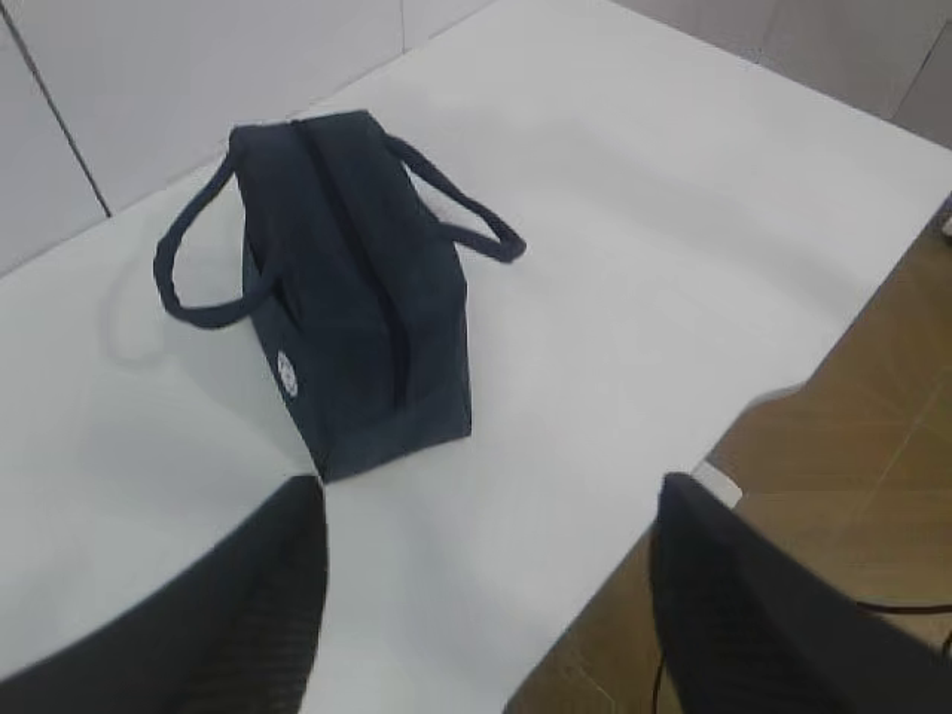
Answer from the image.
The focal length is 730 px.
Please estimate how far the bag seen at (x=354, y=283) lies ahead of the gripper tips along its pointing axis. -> 33.6 cm.
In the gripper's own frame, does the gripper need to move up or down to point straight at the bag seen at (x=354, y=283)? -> Down.
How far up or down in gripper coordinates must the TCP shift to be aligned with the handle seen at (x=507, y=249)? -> 5.4 cm down.
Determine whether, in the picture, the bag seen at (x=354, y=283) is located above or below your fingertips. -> Above.
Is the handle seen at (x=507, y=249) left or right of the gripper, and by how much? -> 1.7 cm to the right.
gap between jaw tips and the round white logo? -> 43.9 cm.
